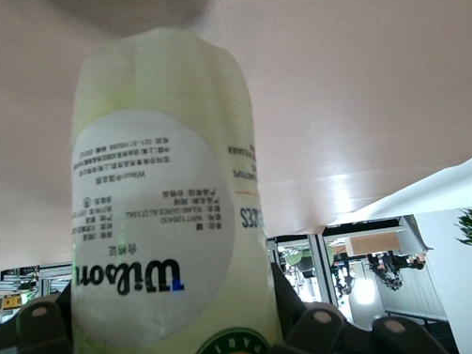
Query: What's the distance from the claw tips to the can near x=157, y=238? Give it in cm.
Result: roughly 6.8cm
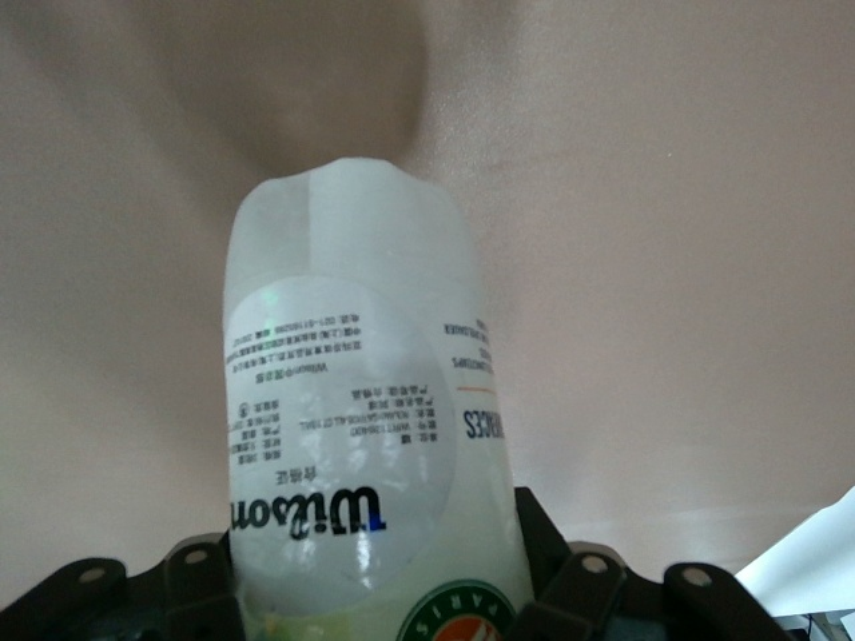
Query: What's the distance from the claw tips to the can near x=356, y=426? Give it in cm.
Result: roughly 7.1cm
